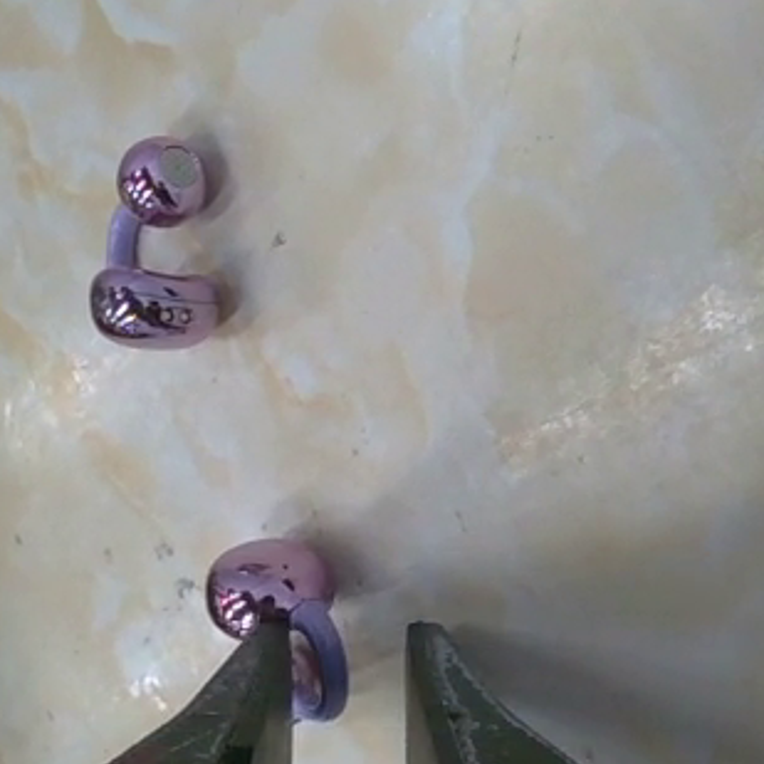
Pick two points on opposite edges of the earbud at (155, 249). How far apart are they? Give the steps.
Real size ≈ 3.0 cm
Opposite edges: (155, 137), (155, 349)
Size in the image = 349 - 137 = 212 px
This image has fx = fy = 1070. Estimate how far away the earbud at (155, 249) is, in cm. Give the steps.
Depth = focal length · real size / size in the image = 1070 · 3.0 / 212 = 15.1 cm
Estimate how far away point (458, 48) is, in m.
0.128
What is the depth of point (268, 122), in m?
0.148
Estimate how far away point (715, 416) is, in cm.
12.1
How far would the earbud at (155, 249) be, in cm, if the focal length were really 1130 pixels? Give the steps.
Depth = focal length · real size / size in the image = 1130 · 3.0 / 212 = 16.0 cm
